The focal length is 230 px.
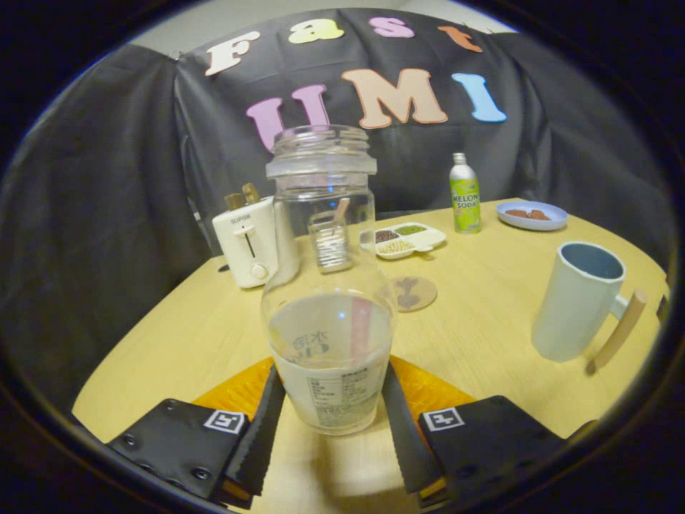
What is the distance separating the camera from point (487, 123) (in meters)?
0.619

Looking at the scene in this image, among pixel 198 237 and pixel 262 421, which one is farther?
pixel 198 237

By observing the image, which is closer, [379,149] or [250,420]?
[250,420]

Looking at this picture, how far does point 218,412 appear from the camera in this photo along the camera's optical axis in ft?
0.199

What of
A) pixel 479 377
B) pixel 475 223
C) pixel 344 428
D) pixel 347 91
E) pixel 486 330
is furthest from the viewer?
pixel 347 91

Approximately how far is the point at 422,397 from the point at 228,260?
1.297 ft

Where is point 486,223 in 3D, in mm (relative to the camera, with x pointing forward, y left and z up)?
(488, -352, 98)

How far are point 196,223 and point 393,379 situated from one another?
834 mm

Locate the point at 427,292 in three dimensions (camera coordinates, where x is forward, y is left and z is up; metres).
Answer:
(0.278, -0.107, -0.050)

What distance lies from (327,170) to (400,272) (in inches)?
11.73

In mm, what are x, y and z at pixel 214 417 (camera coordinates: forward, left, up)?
(57, 48, -69)

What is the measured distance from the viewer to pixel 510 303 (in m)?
0.225

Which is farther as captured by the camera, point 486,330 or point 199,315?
point 199,315

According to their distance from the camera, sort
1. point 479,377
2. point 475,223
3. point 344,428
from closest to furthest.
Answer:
point 344,428
point 479,377
point 475,223

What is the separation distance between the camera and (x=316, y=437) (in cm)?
12.8

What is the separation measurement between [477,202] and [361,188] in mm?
445

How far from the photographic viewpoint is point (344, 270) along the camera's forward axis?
87mm

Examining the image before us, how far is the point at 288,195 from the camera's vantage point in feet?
0.262

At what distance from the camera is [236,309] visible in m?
0.345

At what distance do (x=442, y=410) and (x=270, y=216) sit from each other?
379mm

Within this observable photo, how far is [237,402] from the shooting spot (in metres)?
0.078

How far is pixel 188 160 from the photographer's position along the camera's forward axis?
662mm

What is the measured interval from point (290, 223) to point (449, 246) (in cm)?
39.4
